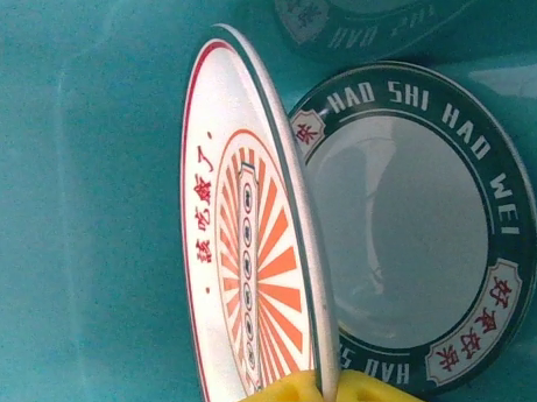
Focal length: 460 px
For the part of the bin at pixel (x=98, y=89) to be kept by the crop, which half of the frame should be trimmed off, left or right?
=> Right.
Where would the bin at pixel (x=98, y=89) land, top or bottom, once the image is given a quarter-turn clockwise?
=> Top.
